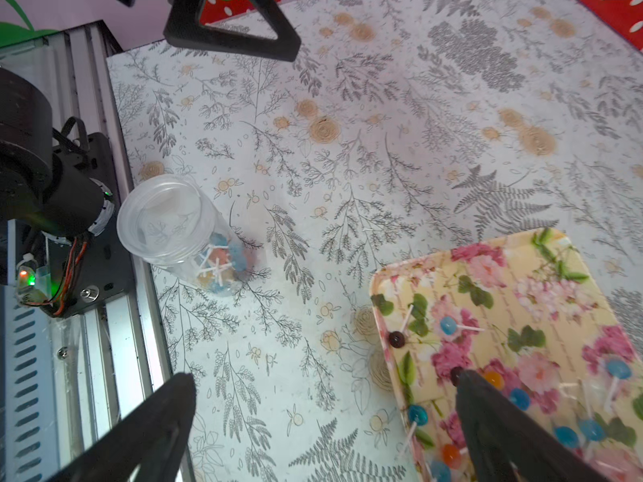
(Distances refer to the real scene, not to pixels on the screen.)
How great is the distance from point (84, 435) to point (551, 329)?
424mm

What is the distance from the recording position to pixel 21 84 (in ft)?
0.621

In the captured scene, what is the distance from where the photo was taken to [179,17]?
0.149m

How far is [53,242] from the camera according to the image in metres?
0.272

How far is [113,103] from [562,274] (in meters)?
0.573

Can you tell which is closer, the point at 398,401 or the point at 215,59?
the point at 398,401

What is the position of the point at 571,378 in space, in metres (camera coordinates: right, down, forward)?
(0.221, 0.113, 0.239)

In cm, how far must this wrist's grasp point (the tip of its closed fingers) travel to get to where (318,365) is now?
16.4

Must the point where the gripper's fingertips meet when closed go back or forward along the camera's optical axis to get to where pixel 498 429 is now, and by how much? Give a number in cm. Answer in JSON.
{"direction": "back", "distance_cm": 2.2}

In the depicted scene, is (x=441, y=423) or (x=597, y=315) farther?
(x=597, y=315)

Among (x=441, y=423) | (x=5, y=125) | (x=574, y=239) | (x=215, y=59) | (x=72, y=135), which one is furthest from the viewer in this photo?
(x=215, y=59)

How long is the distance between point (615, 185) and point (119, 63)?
0.664 metres

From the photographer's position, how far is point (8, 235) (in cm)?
28.0

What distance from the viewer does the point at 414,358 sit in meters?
0.247

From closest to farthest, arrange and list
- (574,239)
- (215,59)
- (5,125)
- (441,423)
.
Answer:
(5,125), (441,423), (574,239), (215,59)

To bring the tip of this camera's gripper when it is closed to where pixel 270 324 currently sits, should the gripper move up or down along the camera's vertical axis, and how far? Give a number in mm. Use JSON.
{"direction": "down", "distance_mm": 26}

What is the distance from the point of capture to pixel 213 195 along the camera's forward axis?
0.311 m

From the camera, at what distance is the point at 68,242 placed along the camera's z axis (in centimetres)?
27.3

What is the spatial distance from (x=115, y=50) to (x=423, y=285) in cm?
58.9

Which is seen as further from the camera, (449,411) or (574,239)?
(574,239)

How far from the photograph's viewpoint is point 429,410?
0.232 m

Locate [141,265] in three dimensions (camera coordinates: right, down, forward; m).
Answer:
(-0.186, 0.024, 0.281)

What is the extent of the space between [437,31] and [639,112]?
0.285m

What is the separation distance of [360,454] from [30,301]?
1.011 ft

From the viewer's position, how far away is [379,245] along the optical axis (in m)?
0.288

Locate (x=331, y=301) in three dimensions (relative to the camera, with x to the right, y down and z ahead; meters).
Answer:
(0.010, 0.056, 0.269)

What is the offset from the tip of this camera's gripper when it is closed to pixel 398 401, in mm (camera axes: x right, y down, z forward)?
(62, 74, 128)
